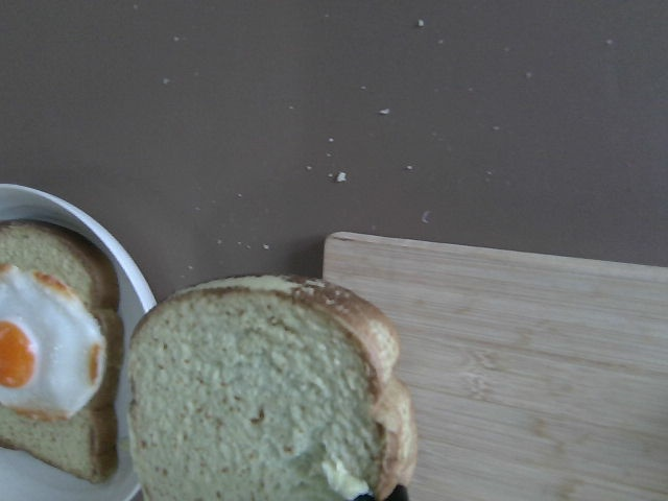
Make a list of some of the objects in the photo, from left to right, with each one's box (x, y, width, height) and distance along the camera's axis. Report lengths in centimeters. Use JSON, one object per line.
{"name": "white plate", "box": [0, 184, 156, 317], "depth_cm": 29.5}
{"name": "fried egg", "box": [0, 264, 106, 157], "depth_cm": 25.6}
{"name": "wooden cutting board", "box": [324, 233, 344, 268], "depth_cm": 19.1}

